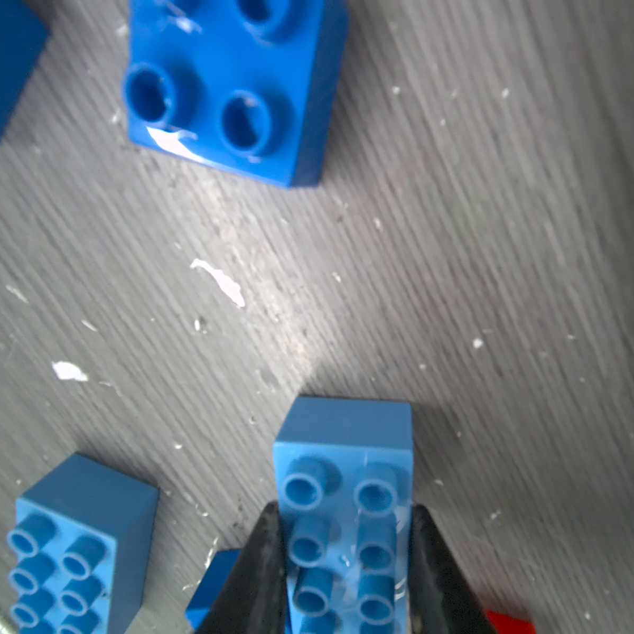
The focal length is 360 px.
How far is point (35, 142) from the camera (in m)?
0.086
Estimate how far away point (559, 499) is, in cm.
9.4
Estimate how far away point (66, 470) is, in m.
0.110
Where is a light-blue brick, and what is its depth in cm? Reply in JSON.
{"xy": [343, 443], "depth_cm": 7.6}
